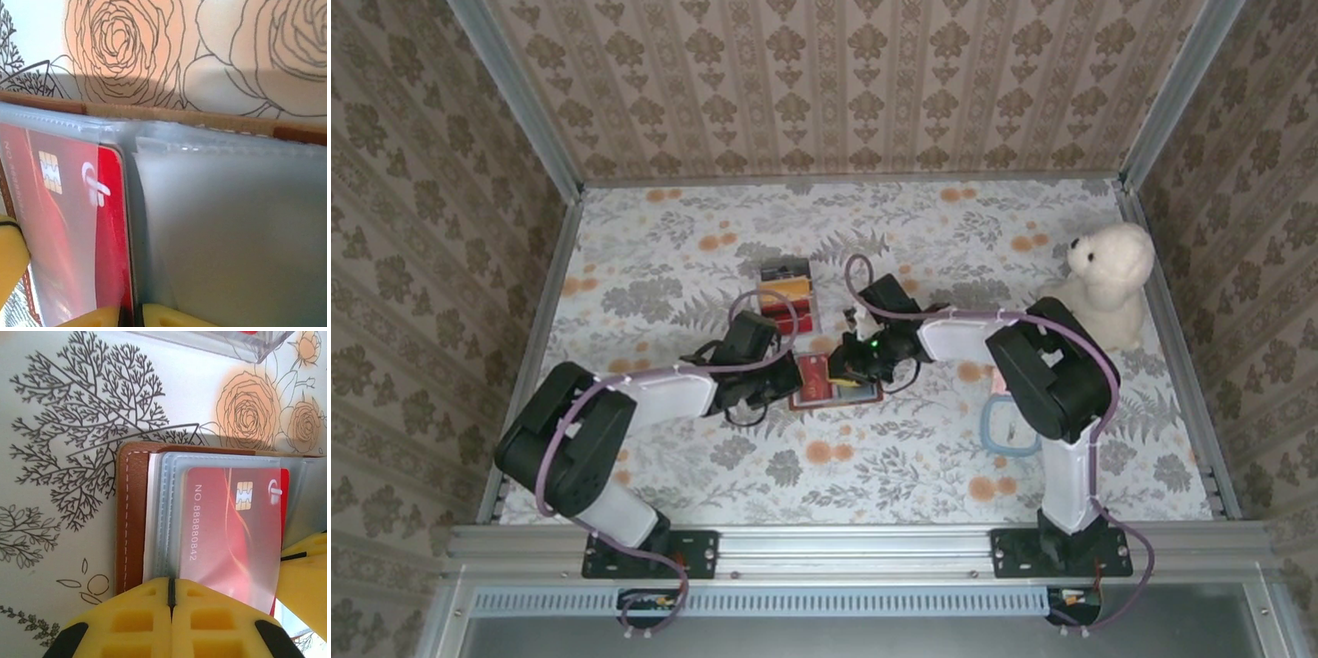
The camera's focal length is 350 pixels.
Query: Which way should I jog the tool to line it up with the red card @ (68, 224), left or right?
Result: left
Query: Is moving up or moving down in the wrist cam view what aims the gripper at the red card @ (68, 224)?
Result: up
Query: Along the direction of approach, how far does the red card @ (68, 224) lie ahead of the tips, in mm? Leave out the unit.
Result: 21
